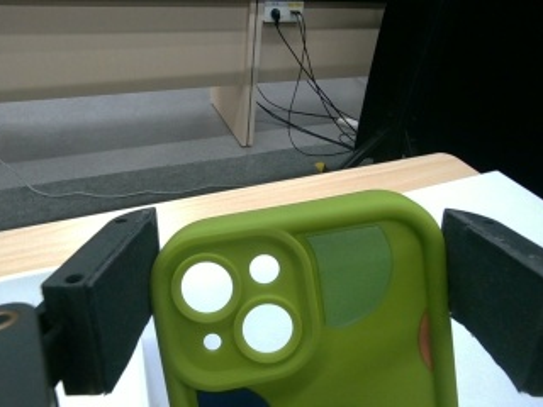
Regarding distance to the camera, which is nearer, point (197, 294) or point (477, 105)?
point (197, 294)

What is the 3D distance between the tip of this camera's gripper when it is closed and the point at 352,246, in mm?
27

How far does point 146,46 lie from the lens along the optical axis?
55.97 inches

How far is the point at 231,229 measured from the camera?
0.09 metres

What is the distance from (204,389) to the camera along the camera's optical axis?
0.09 metres

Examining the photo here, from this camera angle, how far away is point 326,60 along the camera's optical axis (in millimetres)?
1749

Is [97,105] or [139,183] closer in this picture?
[139,183]

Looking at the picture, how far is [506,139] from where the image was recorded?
3.638 feet

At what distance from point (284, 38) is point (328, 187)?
1238 mm

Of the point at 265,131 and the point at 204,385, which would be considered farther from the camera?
the point at 265,131

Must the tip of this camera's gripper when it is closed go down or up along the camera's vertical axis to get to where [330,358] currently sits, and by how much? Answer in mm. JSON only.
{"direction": "down", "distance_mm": 31}

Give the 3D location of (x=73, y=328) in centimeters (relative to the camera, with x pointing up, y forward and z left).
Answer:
(-2.2, 6.5, 3.5)

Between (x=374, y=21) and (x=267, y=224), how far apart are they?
1905 mm

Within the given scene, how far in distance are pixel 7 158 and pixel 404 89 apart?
1.69 metres

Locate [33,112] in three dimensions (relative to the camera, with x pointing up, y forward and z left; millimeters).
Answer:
(488, 1952, 1282)

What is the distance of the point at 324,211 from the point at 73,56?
154.3 cm

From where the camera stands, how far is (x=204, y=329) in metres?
0.09

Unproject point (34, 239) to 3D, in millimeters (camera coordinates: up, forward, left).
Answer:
(-40, 402, 262)

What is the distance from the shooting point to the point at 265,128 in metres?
2.01

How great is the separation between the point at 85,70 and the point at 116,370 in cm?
156.2

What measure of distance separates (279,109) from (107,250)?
2196 millimetres

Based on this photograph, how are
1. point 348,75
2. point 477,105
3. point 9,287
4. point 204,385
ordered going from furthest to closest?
point 348,75 > point 477,105 > point 9,287 > point 204,385

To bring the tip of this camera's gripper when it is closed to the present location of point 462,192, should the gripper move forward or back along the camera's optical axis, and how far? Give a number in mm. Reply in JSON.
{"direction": "forward", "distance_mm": 409}

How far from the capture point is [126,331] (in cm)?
7.7

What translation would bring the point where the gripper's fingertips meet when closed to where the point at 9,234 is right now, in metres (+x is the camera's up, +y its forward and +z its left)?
(-0.028, 0.292, 0.302)

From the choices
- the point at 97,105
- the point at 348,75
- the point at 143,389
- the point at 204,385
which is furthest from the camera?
the point at 97,105

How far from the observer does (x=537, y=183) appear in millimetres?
1044
